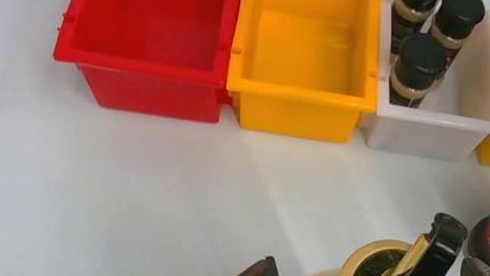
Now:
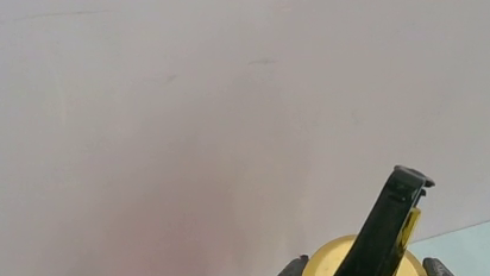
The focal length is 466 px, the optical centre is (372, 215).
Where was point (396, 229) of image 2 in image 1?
moved
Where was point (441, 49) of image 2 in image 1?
out of view
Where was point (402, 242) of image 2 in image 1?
moved
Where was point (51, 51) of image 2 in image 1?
out of view
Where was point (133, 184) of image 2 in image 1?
out of view
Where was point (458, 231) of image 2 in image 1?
out of view
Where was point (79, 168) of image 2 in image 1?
out of view
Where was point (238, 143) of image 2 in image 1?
out of view
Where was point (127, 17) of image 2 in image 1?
out of view
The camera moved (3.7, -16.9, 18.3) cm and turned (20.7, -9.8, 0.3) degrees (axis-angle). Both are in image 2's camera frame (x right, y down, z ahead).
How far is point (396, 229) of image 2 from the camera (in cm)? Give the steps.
Same point in image 1: it moved, so can't triangulate
Estimated depth: about 11.9 cm
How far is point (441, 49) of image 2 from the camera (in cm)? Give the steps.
Same point in image 1: out of view, so can't triangulate
Estimated depth: about 30.3 cm
